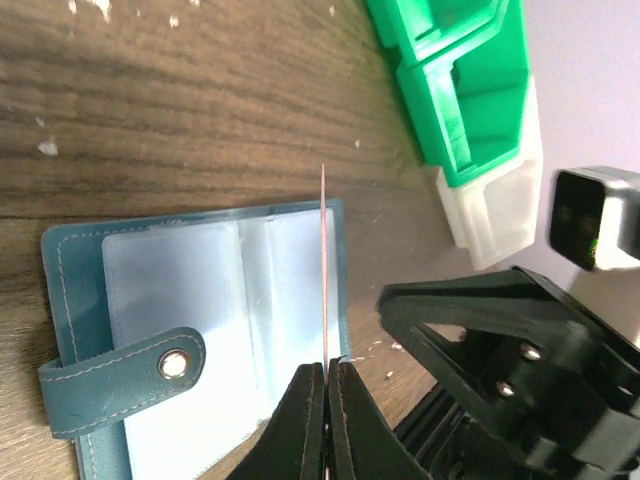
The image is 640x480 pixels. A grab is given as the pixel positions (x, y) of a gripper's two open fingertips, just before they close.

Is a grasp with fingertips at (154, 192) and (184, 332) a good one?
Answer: No

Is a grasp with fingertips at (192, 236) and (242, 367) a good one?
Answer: No

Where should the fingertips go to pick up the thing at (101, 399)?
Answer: [[100, 307], [144, 426]]

